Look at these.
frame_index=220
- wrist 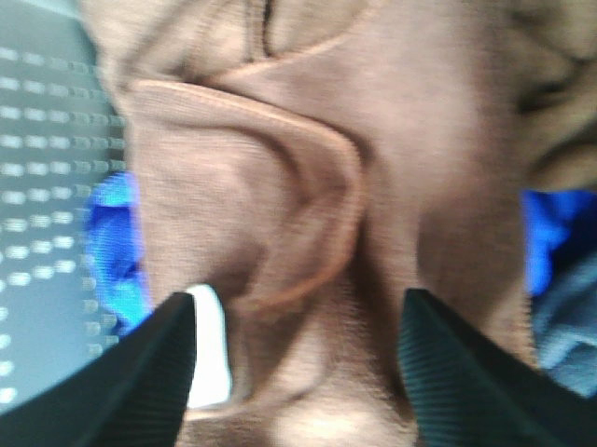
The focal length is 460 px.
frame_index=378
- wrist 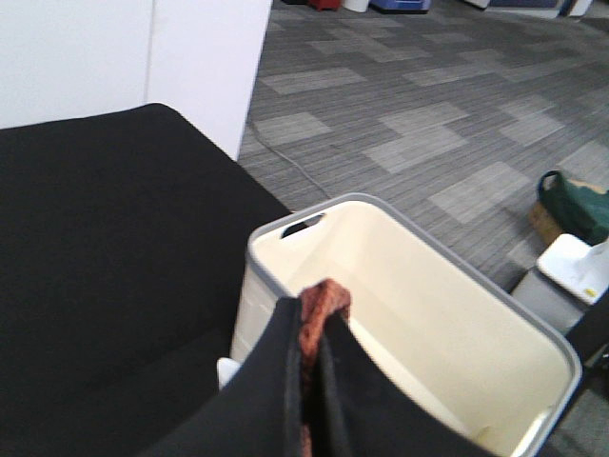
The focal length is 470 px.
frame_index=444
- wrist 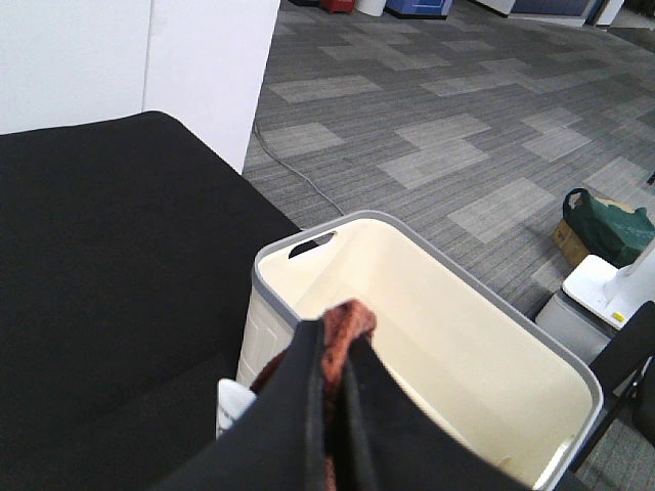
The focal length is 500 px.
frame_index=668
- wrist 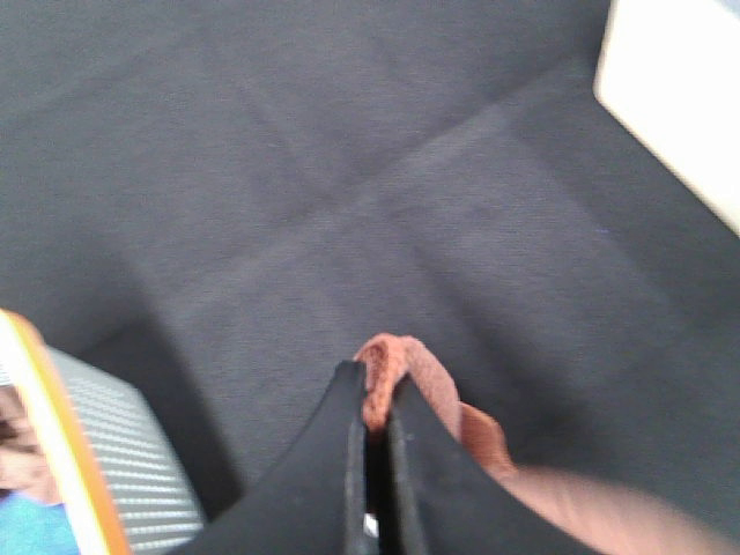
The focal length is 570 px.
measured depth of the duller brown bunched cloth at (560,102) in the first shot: 13cm
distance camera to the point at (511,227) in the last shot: 53cm
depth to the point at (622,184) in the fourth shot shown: 53cm
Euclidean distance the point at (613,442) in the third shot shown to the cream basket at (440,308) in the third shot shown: 148cm
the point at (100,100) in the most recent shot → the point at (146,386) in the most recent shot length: 35cm
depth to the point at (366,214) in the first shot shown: 15cm
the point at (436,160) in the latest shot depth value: 57cm
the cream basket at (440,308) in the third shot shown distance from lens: 71cm
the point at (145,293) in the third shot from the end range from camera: 71cm
